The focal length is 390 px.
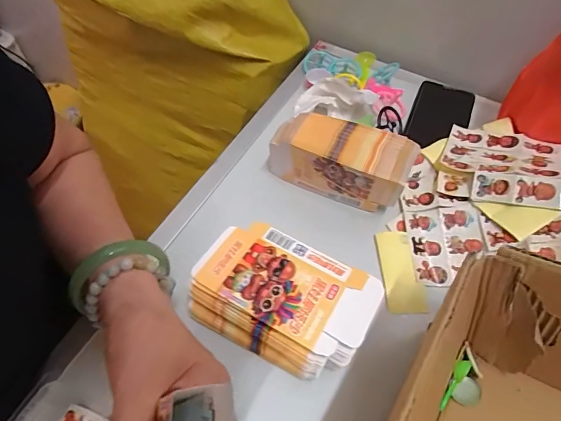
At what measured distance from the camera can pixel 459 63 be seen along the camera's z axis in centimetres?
59.1

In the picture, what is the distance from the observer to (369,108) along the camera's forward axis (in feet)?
1.683

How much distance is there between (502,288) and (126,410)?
254 mm

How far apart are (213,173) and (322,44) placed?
304 mm

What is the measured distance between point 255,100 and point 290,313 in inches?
15.37

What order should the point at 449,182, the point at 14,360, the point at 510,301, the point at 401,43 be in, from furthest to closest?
the point at 401,43, the point at 449,182, the point at 14,360, the point at 510,301

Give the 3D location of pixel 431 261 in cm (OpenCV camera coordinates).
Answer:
(16.1, 5.4, 41.4)

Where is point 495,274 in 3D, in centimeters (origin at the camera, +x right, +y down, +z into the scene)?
(15.0, 4.5, 27.0)

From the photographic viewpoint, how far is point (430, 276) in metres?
0.405

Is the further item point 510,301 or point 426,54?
point 426,54

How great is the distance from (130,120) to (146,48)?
194 millimetres

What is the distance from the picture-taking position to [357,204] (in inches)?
17.64

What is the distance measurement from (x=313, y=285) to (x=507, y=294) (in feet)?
0.469

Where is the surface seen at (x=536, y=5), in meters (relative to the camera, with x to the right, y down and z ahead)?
(0.281, -0.225, 0.425)

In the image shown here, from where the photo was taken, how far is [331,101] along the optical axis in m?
0.510

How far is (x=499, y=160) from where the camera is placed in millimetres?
445

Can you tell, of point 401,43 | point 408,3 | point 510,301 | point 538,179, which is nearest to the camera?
point 510,301

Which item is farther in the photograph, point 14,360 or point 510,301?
point 14,360

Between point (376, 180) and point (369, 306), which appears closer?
point (369, 306)

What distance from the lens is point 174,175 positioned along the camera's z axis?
0.832 m

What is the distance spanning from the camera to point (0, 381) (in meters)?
0.317

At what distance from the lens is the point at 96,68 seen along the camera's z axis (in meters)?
0.779

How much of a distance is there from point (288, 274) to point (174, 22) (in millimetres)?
404
